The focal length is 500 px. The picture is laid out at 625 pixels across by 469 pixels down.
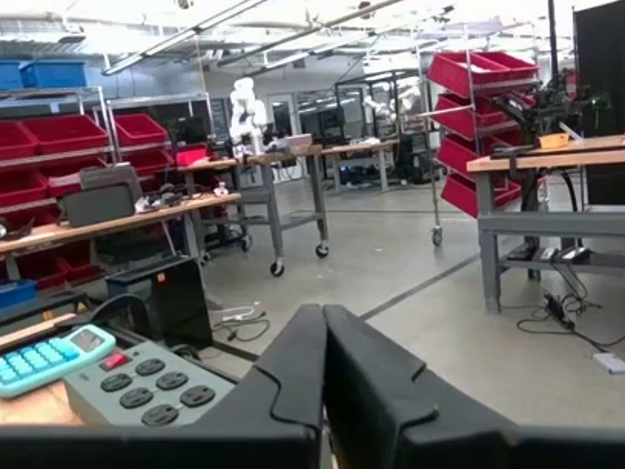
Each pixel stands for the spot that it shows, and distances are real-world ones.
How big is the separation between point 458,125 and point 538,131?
1.104m

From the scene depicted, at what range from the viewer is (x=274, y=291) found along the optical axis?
3.334 m

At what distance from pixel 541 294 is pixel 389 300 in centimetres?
79.7

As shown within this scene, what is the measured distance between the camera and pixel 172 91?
5.264 m

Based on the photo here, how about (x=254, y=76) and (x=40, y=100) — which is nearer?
(x=40, y=100)

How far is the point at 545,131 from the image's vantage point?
248.8 centimetres

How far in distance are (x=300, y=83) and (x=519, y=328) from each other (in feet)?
12.735

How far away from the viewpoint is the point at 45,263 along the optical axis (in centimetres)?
306.7

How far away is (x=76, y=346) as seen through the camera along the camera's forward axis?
2.127ft

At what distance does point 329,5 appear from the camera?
17.281 feet

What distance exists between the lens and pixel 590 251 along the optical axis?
252.5 centimetres

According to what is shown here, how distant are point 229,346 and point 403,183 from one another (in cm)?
401.1

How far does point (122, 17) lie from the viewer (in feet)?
14.892

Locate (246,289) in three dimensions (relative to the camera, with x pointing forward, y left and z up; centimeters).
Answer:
(344.6, 46.6, -38.5)

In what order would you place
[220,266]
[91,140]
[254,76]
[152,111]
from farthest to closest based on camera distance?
1. [254,76]
2. [152,111]
3. [220,266]
4. [91,140]

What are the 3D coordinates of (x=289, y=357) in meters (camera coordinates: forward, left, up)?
(0.077, 0.004, -0.019)

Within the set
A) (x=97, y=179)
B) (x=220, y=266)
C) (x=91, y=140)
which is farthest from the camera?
(x=220, y=266)

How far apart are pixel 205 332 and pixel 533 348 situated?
61.70 inches

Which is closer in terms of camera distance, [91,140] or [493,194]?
[493,194]

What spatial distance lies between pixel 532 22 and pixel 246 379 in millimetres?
5469

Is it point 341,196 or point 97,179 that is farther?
point 341,196

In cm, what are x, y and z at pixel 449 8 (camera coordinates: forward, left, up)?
(489.2, -130.2, 217.2)

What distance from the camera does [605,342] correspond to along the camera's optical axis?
2.175 m
